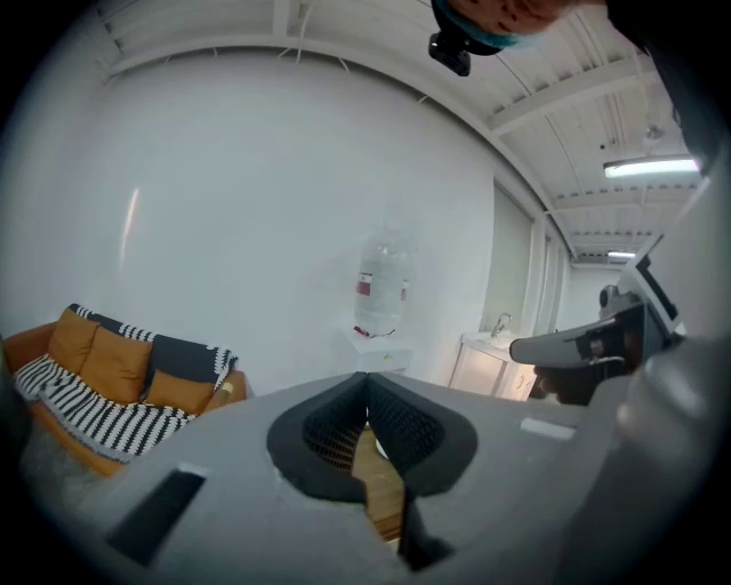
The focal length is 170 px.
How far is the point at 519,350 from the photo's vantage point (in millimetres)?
116

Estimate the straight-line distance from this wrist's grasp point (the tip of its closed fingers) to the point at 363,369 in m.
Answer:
0.656

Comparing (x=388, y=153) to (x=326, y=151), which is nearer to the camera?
(x=326, y=151)

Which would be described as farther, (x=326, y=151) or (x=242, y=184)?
(x=326, y=151)

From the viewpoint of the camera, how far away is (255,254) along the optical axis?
76.6cm

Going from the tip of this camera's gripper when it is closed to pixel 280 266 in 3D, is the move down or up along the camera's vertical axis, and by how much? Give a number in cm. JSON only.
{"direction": "up", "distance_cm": 16.6}

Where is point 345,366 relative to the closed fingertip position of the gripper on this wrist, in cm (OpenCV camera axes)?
(-11.0, 33.7, 71.3)

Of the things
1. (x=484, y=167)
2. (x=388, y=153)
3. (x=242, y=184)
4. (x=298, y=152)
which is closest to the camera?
(x=242, y=184)

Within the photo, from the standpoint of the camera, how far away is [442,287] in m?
1.203

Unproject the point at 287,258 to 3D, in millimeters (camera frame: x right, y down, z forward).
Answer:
(-399, -154, 825)

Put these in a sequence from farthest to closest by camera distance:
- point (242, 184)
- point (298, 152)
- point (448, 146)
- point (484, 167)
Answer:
point (484, 167), point (448, 146), point (298, 152), point (242, 184)

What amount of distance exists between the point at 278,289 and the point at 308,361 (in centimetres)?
43.8

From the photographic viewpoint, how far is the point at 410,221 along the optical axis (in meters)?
1.054

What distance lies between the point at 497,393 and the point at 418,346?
726mm

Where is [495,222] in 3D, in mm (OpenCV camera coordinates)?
(1473, -762, 1621)

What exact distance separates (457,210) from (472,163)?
628 mm

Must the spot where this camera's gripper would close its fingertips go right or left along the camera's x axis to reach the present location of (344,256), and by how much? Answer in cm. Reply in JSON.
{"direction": "left", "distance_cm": 12.5}

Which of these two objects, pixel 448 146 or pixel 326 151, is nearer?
pixel 326 151

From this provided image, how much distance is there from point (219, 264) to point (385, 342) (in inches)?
35.82

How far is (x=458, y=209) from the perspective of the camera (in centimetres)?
121.5

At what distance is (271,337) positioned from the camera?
83.0cm

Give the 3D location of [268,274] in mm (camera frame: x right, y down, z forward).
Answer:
(-487, -72, 801)

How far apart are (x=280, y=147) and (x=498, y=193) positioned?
2.331 metres

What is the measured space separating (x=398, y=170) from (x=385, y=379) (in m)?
1.237

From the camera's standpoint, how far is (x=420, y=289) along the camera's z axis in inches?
44.37

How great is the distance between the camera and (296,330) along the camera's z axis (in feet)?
2.869

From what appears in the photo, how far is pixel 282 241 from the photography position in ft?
2.651
